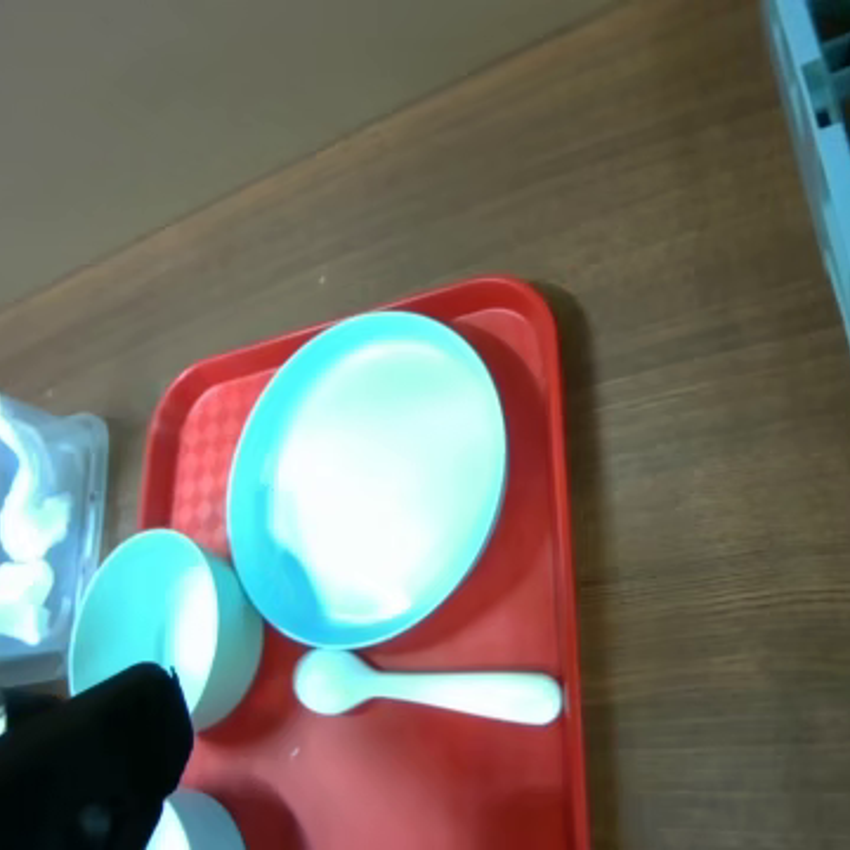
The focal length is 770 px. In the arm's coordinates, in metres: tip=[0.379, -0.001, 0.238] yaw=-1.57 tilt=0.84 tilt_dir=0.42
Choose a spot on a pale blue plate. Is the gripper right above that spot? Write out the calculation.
Pale blue plate: at (367, 480)
Spot straight below the gripper: (793, 688)
Error right in the picture ≈ -0.219 m
Error up in the picture ≈ 0.109 m
Picture right, in the arm's axes = (cos(yaw), sin(yaw)) = (cos(-1.57), sin(-1.57)) = (0.001, -1.000)
Picture up, in the arm's axes = (-sin(yaw), cos(yaw)) = (1.000, 0.001)
Move = error right × picture right + error up × picture up = -0.219 × (0.001, -1.000) + 0.109 × (1.000, 0.001) = (0.109, 0.219) m
Target = tip + move = (0.379, -0.001) + (0.109, 0.219) = (0.488, 0.218) m
Distance to move = √(0.109² + 0.219²) = 0.245 m
Lined up (within 0.02 m)? 0.245 ≥ 0.02, so no
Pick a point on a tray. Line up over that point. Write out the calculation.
Tray: at (397, 775)
Spot straight below the gripper: (793, 688)
Error right in the picture ≈ -0.189 m
Error up in the picture ≈ -0.042 m
Picture right, in the arm's axes = (cos(yaw), sin(yaw)) = (cos(-1.57), sin(-1.57)) = (0.001, -1.000)
Picture up, in the arm's axes = (-sin(yaw), cos(yaw)) = (1.000, 0.001)
Move = error right × picture right + error up × picture up = -0.189 × (0.001, -1.000) + (-0.042) × (1.000, 0.001) = (-0.042, 0.189) m
Target = tip + move = (0.379, -0.001) + (-0.042, 0.189) = (0.337, 0.188) m
Distance to move = √((-0.042)² + 0.189²) = 0.194 m
Lined up before moving (within 0.02 m)? 0.194 ≥ 0.02, so no
